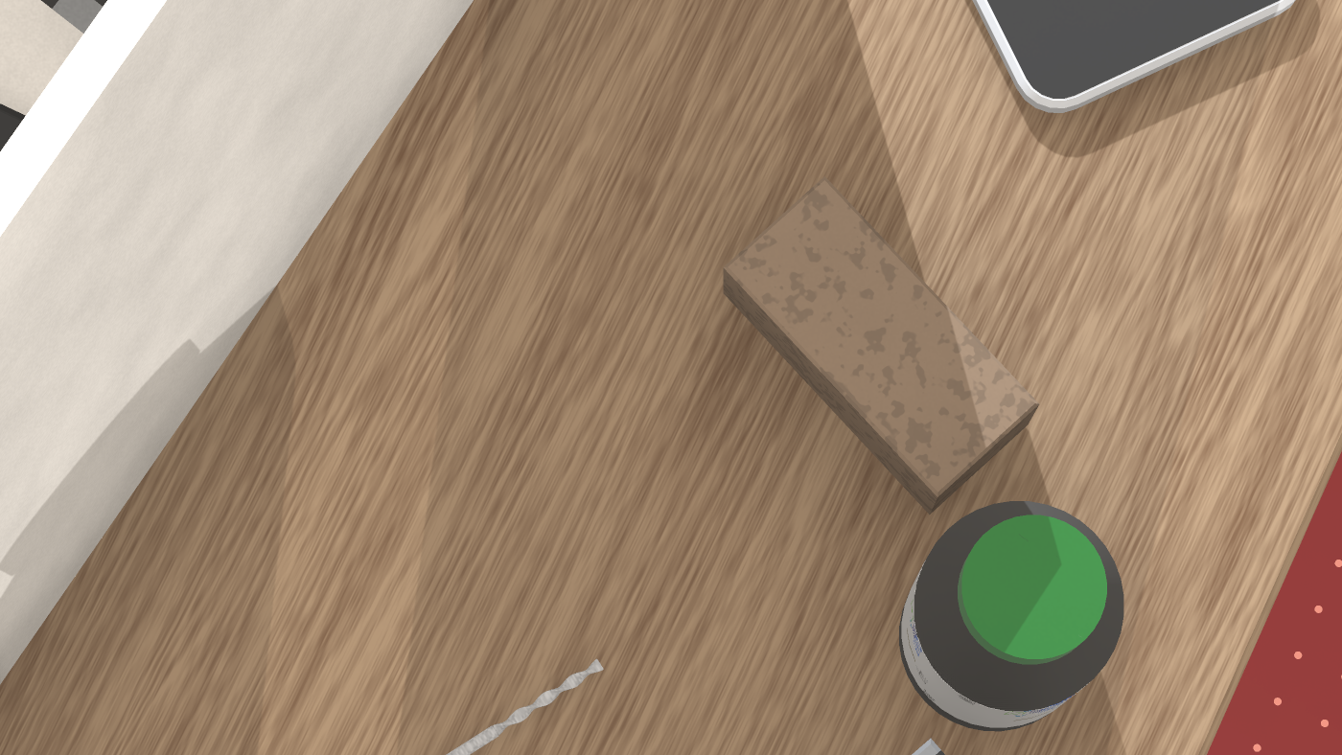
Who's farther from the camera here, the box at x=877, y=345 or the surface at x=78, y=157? the box at x=877, y=345
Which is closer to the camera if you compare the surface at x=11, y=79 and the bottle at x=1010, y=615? the bottle at x=1010, y=615
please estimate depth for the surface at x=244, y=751 84.7 centimeters
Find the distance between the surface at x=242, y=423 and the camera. 86.0 centimeters
